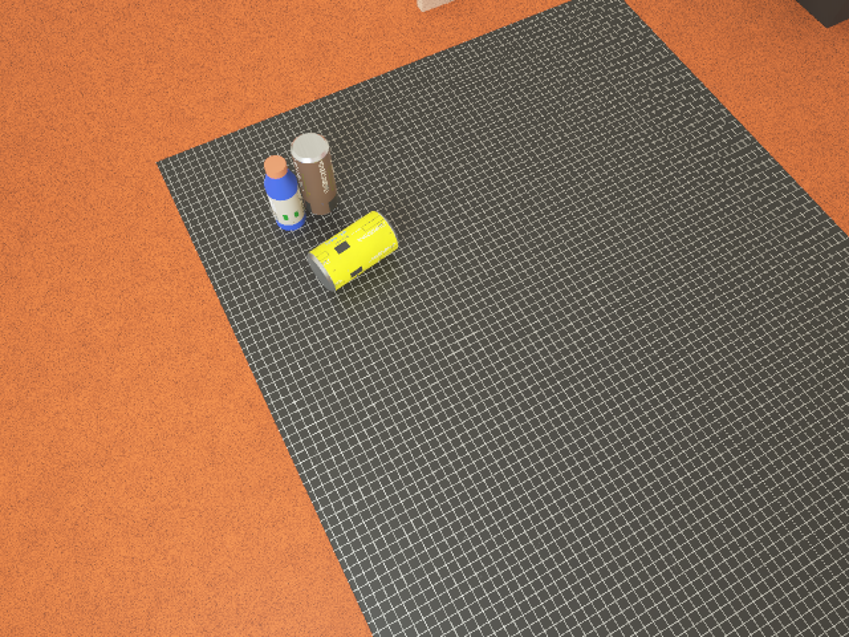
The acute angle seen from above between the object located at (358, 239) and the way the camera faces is 50 degrees.
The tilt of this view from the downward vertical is 25 degrees.
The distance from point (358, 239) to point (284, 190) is 5 inches.
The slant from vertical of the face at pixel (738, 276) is 90 degrees.
